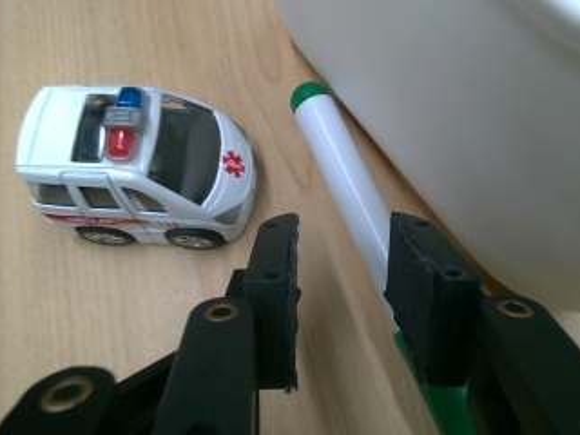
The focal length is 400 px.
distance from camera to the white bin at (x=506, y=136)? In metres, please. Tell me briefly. Roughly 0.081 metres from the viewpoint.
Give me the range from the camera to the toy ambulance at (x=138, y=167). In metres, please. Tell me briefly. Approximately 0.101 metres.
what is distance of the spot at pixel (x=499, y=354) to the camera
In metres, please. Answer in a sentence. The depth is 0.059 metres.
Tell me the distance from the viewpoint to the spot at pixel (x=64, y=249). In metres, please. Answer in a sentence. The camera is 0.133 metres from the spot at pixel (x=64, y=249).
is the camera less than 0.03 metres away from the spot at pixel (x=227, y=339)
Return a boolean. false
